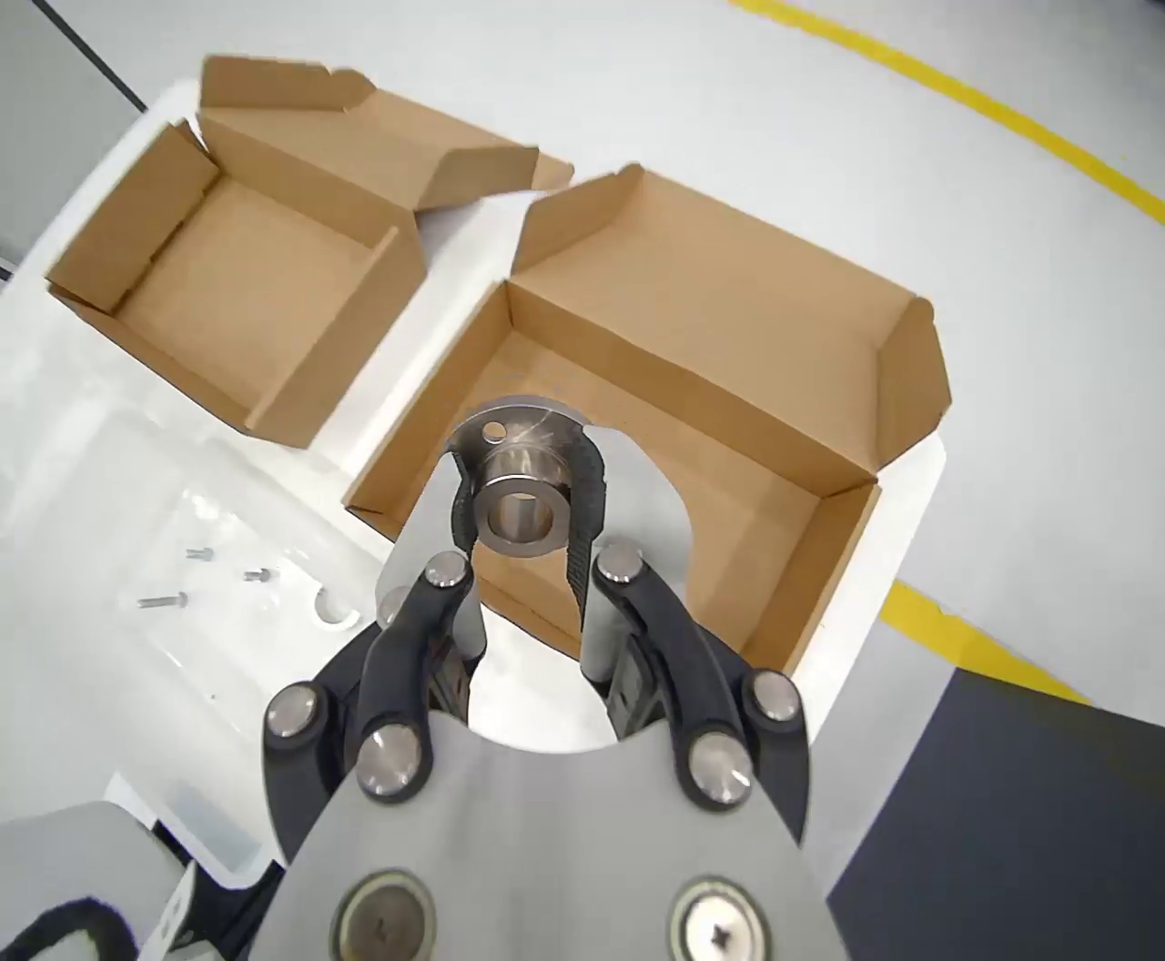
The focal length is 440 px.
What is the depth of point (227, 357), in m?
0.428
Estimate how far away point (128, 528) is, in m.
0.404
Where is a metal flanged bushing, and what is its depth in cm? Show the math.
Location: (511, 445)
Endpoints: (498, 552), (524, 396)
Size in the image = √((524 − 498)² + (552 − 396)²) = 158 px
True size ≈ 5.0 cm
Distance from the camera = focal length × true size ÷ size in the image = 440 × 5.0 ÷ 158 = 13.9 cm
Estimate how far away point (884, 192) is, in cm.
116.0
